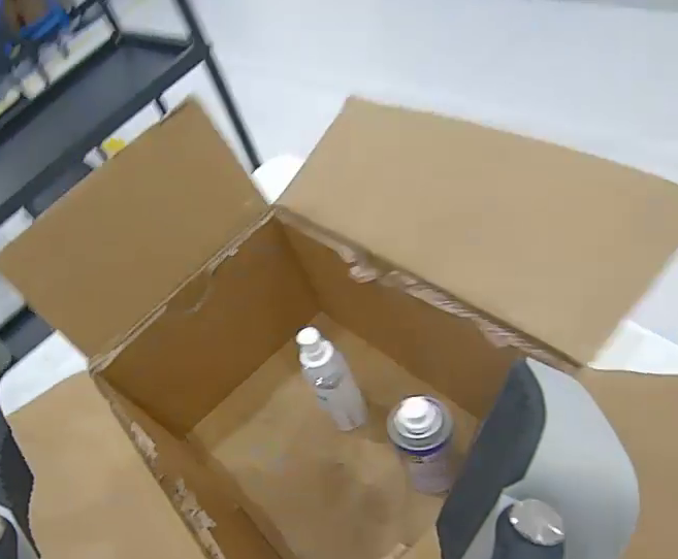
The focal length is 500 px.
What's the distance from my viewpoint to the box at [481, 211]? Reply in plain English. The box at [481, 211] sits about 38.1 cm away.
Find the distance between the bottle at [331, 382] and the camera. Reply in plain English. I'd say 40.8 cm.
The surface at [127, 259]: how much farther than the surface at [583, 356]? Reply in plain English. Estimated 12.0 cm.
Where along the depth axis is the surface at [131, 329], counting from the camera? Reply in plain English. Roughly 43.2 cm from the viewpoint.
So how far away from us is the surface at [154, 401] in this picture? Reply in plain English. 47.5 cm or so.
Say which is nearer to the lens: the surface at [593, 174] or the surface at [201, 278]. Reply in plain English. the surface at [593, 174]
